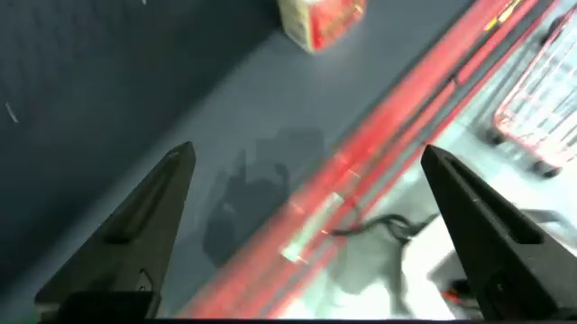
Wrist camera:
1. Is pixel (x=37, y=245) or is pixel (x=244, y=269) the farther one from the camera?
pixel (x=37, y=245)
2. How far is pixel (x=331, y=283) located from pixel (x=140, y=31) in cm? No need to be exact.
around 97 cm
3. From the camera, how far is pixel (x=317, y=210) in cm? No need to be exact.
around 27 cm
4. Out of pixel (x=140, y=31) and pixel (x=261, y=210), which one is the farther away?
pixel (x=140, y=31)
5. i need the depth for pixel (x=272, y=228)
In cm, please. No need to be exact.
around 26 cm
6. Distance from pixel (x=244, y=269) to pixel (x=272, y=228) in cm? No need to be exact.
around 4 cm
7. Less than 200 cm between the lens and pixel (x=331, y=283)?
yes
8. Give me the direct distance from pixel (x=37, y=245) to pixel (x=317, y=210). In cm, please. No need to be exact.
around 29 cm
